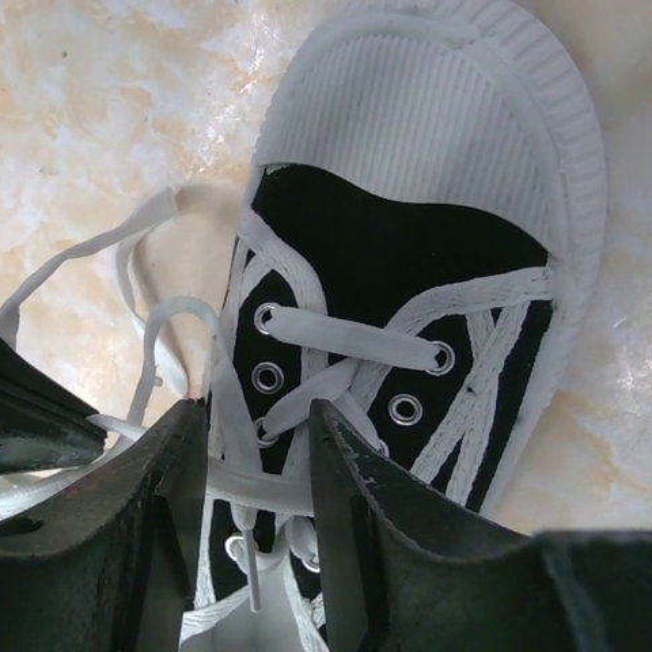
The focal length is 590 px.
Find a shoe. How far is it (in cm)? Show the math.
Position in the image: (423, 223)
Edge pixels: (234, 257), (535, 425)
Size in pixels = √((535 - 234)² + (425 - 257)²) = 345 px
Actual size ≈ 9.0 cm
Depth = focal length · actual size / size in pixels = 590 · 9.0 / 345 = 15.4 cm
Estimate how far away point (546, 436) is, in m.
0.182
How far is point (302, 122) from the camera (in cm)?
14.6
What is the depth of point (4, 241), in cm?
26.0
